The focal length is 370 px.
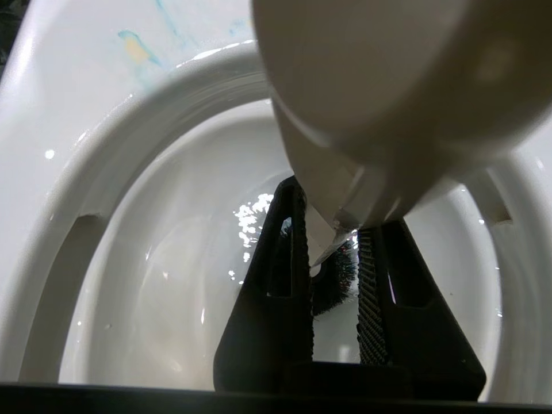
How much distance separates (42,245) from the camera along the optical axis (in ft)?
0.678

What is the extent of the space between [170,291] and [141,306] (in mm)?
26

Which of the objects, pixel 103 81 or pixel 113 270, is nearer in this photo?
pixel 103 81

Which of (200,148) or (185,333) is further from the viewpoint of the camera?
(185,333)

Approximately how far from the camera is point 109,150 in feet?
0.721

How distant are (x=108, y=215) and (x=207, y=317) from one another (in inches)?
5.18

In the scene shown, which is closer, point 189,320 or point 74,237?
point 74,237

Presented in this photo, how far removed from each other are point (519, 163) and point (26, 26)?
0.941 ft

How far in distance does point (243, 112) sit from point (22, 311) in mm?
181

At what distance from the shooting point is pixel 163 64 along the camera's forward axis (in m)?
0.209

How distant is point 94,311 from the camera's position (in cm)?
26.1

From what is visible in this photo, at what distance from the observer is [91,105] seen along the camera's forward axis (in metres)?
0.207

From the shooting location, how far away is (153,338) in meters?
0.306

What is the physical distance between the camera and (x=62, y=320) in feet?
0.792

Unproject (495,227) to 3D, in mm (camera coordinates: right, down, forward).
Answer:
(149, 14, 242)

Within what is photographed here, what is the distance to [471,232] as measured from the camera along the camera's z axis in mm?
251

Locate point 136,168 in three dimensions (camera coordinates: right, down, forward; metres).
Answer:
(-0.094, -0.026, 0.255)
